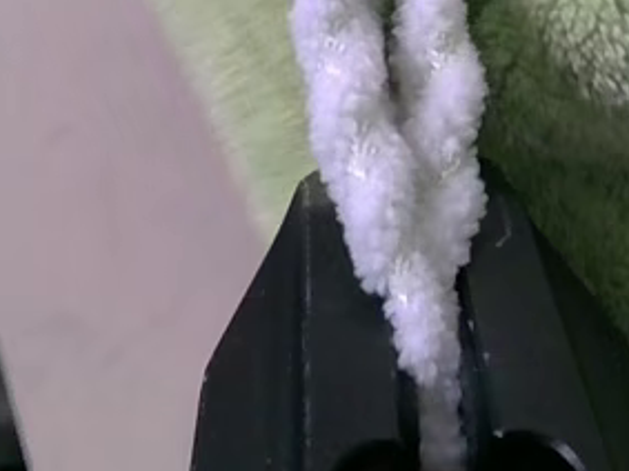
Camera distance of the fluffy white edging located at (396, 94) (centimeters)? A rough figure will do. 7 cm
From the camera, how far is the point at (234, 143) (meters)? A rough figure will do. 0.11 m
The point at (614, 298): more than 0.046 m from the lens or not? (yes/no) yes
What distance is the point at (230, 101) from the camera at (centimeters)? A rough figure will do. 11 cm
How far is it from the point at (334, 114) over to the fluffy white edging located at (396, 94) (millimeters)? 6 mm
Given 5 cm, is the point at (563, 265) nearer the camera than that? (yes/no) no
